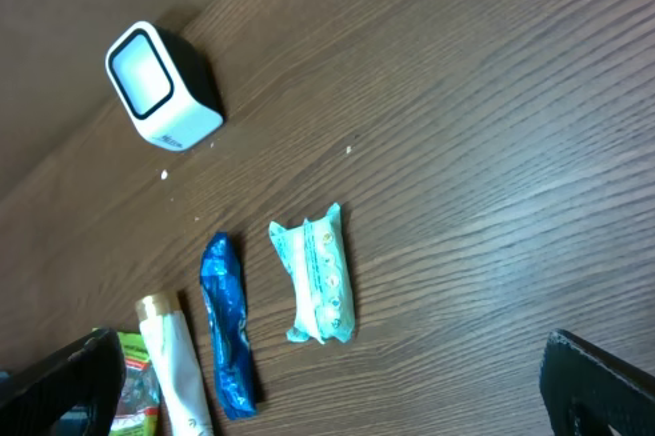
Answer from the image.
Query: Give the distance from the end effector fingertips to the white printed packet. I need it in centimeters.
Result: 28.9 cm
Query: Tell me whether the jaws would still fall short of the white tube once pushed 70 cm along their axis. Reply YES or NO.
Result: NO
